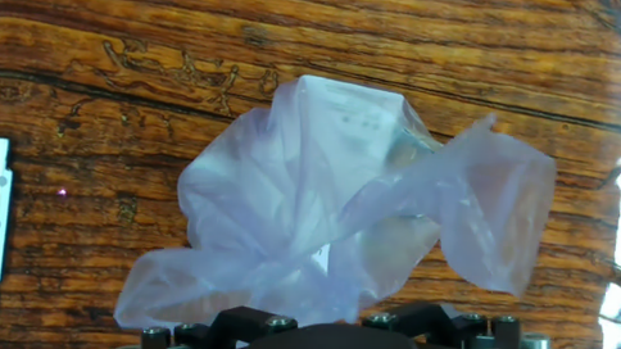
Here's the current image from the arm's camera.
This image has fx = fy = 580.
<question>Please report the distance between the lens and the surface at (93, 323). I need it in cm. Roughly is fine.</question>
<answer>61 cm</answer>
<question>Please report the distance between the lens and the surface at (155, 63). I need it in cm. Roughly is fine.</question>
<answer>59 cm</answer>
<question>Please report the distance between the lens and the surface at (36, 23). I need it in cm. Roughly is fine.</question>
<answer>58 cm</answer>
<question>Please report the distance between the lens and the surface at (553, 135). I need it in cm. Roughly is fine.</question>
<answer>62 cm</answer>
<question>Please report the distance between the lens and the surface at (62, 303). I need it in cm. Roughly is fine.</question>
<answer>60 cm</answer>
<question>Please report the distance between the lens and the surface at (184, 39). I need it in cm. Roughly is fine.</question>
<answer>59 cm</answer>
